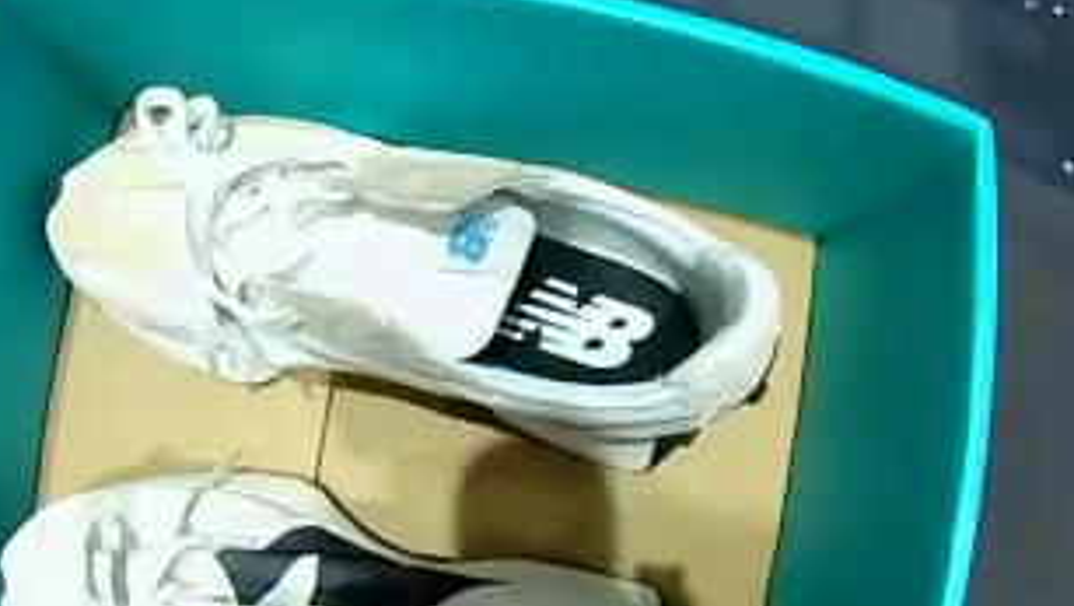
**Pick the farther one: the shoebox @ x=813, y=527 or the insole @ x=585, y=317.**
shoebox

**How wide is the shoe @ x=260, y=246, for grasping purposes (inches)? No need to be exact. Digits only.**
3

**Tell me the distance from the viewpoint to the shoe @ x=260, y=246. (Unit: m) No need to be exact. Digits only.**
0.23

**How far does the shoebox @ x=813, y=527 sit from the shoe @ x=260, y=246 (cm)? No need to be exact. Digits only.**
24

